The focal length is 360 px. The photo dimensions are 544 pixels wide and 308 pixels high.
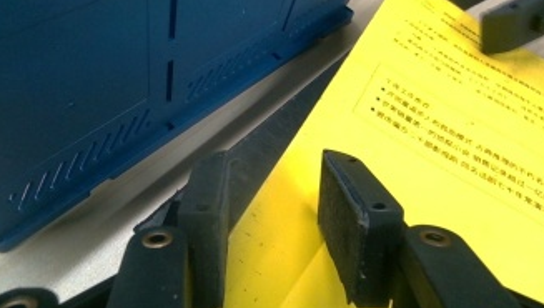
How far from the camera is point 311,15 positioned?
0.22 metres

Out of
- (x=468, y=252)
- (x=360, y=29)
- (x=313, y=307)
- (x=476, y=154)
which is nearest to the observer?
(x=468, y=252)

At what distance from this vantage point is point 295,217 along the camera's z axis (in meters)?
0.10

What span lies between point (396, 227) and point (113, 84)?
0.10 metres

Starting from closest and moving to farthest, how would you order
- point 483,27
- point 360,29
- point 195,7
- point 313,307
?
point 313,307 < point 195,7 < point 483,27 < point 360,29

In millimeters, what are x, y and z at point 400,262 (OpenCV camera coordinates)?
(25, 22, 74)

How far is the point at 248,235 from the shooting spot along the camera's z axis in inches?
3.59

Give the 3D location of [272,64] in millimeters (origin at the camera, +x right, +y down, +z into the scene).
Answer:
(-1, -52, 211)

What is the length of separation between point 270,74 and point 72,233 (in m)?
0.14

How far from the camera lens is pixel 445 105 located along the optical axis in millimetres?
161

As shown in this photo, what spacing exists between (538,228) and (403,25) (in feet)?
0.34

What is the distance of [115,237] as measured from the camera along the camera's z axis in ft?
0.47

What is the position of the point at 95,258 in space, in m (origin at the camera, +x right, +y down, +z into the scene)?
(-0.070, 0.042, 0.137)

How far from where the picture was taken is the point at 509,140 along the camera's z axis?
0.547 feet

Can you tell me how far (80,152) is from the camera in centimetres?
13.0

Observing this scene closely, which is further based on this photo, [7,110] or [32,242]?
[32,242]

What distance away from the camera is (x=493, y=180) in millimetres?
144

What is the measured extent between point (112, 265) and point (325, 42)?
0.617 feet

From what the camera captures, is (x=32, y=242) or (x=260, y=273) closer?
(x=260, y=273)

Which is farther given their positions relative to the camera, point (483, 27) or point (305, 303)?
point (483, 27)

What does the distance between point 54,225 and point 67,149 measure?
0.04 metres

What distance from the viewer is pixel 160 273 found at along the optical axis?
0.06 metres

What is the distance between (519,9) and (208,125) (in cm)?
14.7
